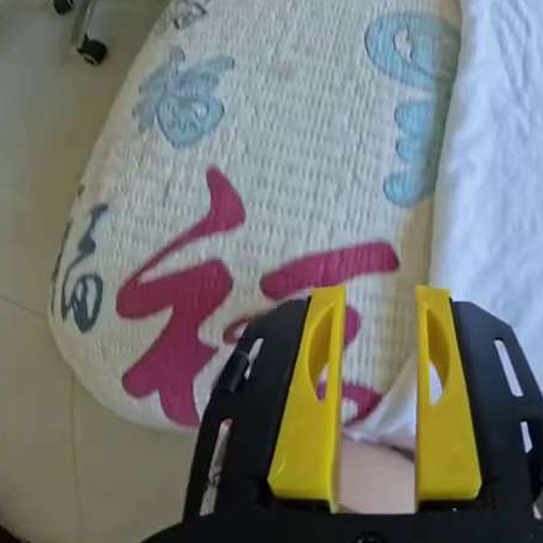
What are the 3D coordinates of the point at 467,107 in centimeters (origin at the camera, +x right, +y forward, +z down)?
(14.7, 22.0, -13.5)

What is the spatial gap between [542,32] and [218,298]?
38.8cm

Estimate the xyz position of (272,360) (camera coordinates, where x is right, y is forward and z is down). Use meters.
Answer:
(0.000, 0.092, 0.024)

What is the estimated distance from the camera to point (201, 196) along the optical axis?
0.231m

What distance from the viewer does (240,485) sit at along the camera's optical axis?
64mm

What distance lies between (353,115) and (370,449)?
0.245 meters

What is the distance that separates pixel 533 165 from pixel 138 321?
328 mm

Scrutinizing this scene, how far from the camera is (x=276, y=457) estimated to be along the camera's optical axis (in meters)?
0.068

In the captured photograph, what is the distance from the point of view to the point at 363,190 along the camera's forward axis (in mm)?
223

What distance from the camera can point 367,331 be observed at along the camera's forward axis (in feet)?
0.706

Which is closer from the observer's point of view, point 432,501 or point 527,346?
point 432,501

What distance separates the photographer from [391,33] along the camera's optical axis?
23.1cm

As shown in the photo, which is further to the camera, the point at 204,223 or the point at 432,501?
the point at 204,223

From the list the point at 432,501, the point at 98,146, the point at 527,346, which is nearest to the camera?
the point at 432,501

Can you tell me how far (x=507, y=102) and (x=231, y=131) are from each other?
0.743ft

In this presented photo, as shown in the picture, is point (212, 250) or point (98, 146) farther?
point (98, 146)

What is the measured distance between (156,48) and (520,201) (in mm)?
337

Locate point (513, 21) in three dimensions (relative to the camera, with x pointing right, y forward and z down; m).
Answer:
(0.211, 0.218, -0.253)

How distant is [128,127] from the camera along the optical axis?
0.833 ft

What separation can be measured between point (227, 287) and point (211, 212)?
0.051m

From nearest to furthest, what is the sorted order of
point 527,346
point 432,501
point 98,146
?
1. point 432,501
2. point 527,346
3. point 98,146

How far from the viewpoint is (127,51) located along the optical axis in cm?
82.6

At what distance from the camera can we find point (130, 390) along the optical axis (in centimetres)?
23.5
